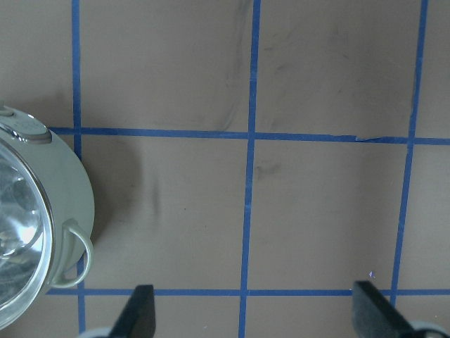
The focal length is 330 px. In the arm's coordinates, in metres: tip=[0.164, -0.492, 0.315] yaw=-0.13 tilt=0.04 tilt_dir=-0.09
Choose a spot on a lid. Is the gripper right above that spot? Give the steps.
Lid: at (25, 215)
Going straight down, the gripper lands at: (226, 189)
Error right in the image ≈ -0.267 m
Error up in the image ≈ -0.022 m
Image right, in the arm's axes = (cos(yaw), sin(yaw)) = (cos(-0.13), sin(-0.13)) = (0.992, -0.130)
Image up, in the arm's axes = (-sin(yaw), cos(yaw)) = (0.130, 0.992)
Move = error right * image right + error up * image up = -0.267 * (0.992, -0.130) + (-0.022) * (0.130, 0.992) = (-0.268, 0.013) m
New position = tip + move = (0.164, -0.492) + (-0.268, 0.013) = (-0.104, -0.479) m
Distance to move = sqrt((-0.268)^2 + 0.013^2) = 0.268 m
Lined up (within 0.02 m)? 0.268 >= 0.02, so no
